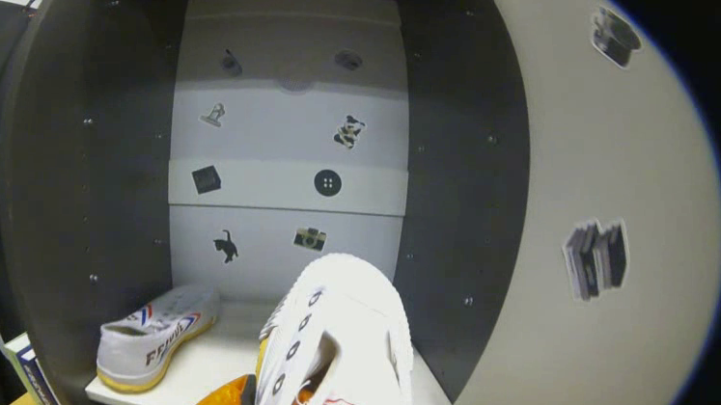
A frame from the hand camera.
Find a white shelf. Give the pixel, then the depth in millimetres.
(x=210, y=364), 252 mm

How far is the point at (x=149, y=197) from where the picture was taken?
~329 mm.

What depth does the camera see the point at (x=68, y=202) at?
~171 mm.

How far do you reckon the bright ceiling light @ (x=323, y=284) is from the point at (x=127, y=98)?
I can't spot any bright ceiling light.

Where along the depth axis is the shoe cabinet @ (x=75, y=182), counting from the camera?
~182 mm.

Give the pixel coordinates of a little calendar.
I don't see a little calendar.

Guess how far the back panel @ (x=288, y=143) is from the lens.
~432 mm.

